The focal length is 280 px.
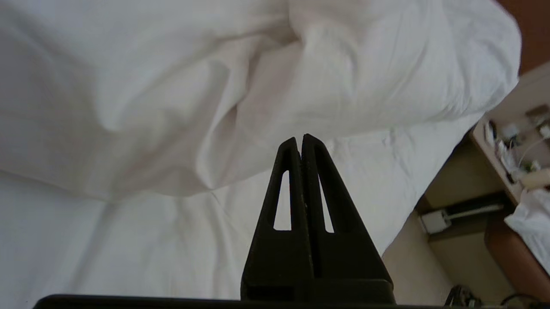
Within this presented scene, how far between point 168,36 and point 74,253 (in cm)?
16.3

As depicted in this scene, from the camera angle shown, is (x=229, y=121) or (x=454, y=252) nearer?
(x=229, y=121)

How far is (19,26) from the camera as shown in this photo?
0.140 m

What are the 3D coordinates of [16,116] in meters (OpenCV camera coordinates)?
(-0.145, -0.024, 0.155)

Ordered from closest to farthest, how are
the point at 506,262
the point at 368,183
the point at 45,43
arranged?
the point at 45,43
the point at 368,183
the point at 506,262

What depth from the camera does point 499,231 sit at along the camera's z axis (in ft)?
3.903

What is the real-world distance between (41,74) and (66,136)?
1.37 inches

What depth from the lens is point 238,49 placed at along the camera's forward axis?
0.202 meters

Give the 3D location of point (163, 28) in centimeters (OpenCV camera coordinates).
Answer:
(-7.2, -8.4, 17.8)

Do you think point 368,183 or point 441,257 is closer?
point 368,183

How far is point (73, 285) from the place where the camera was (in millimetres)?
186

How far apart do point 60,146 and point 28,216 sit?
0.209ft

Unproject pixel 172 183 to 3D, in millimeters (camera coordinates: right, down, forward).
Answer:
(-70, 17, 189)

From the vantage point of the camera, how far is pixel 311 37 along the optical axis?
0.202 m

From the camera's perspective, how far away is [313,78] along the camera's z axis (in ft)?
0.653

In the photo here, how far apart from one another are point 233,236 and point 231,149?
0.119m

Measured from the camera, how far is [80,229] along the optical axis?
0.200 m

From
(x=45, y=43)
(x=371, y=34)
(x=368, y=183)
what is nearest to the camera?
(x=45, y=43)

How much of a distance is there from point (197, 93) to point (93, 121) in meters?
0.063

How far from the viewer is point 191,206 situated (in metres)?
0.262

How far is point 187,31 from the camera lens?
0.187 metres

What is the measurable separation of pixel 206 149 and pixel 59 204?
0.386 ft

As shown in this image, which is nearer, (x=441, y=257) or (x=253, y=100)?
(x=253, y=100)
